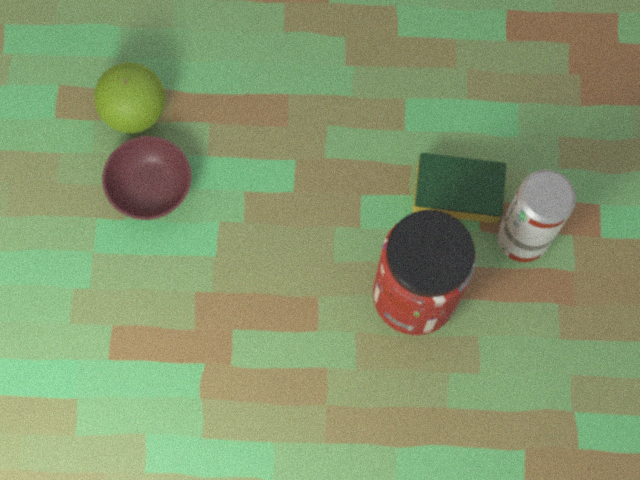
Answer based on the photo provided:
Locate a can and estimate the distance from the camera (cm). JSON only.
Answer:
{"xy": [536, 215], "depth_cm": 111.3}

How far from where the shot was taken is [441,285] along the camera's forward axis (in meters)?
1.070

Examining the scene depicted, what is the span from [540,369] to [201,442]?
13.43 inches

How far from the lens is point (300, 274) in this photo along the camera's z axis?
123.0 cm

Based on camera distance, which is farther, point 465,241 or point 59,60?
point 59,60

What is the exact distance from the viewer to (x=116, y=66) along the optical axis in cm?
123.2

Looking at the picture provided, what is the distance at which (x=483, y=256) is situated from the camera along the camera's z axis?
1.240m

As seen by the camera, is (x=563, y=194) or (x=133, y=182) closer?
(x=563, y=194)

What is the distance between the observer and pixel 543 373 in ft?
3.952

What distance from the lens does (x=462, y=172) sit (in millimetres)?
1237

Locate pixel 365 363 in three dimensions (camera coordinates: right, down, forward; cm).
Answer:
(4.5, 12.2, 120.4)

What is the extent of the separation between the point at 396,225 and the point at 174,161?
28.0 cm

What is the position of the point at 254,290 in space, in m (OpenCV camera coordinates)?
(-0.066, 0.051, 1.224)

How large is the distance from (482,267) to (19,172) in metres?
0.486

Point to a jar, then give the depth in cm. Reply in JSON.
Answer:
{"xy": [423, 272], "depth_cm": 107.3}

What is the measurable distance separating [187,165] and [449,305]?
0.309 m

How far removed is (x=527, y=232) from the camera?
1150 millimetres

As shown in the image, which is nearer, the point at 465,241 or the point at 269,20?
the point at 465,241

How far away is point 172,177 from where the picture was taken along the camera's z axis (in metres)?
1.253
